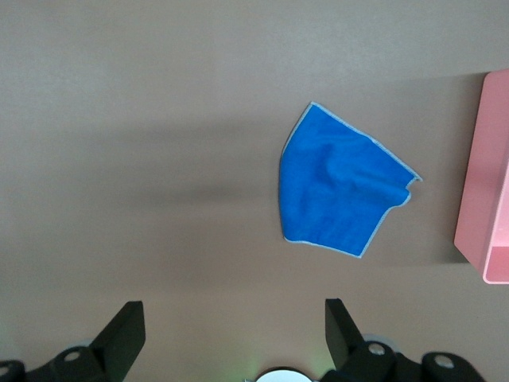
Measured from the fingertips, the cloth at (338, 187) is 40 centimetres away.
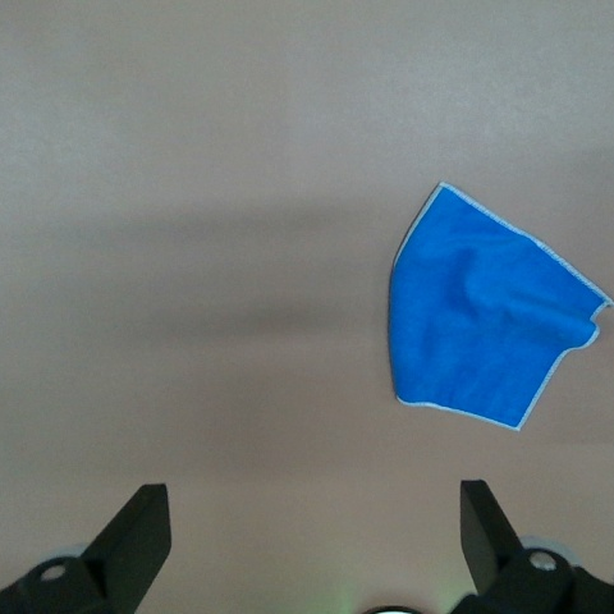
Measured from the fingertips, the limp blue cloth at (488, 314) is 40 centimetres away.
